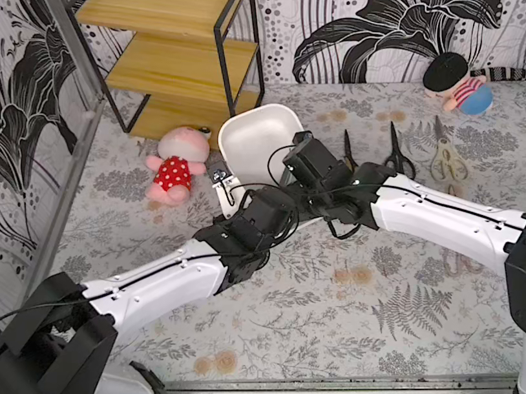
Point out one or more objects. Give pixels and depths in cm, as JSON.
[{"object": "beige handled scissors", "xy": [444, 165], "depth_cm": 106.7}, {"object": "wooden three tier shelf", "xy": [167, 49], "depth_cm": 106.8}]
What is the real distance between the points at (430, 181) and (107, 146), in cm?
75.2
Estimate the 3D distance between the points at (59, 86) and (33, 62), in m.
0.112
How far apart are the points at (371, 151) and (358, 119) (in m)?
0.100
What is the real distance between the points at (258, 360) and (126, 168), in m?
0.518
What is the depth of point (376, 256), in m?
0.939
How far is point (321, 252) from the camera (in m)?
0.945
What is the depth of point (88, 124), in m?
1.230
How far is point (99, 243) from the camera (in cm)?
96.1
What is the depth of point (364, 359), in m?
0.816
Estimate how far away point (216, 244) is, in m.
0.622
